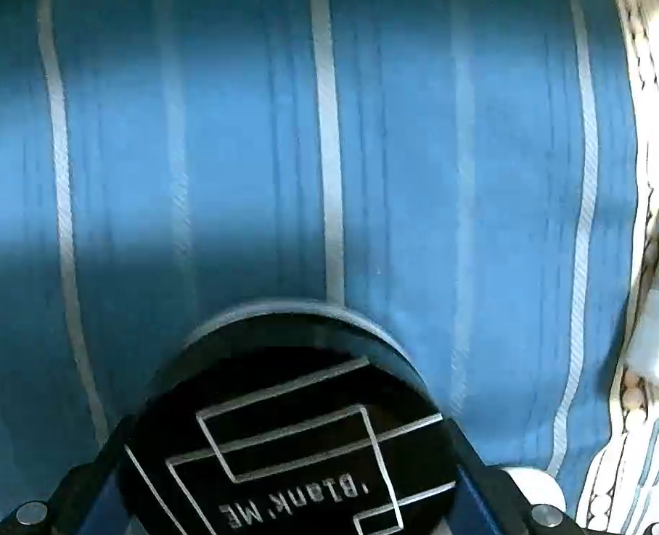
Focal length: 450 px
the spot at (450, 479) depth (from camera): 8.7 cm
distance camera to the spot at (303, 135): 8.6 cm
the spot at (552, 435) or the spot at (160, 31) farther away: The spot at (552, 435)
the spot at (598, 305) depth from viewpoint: 10.0 cm
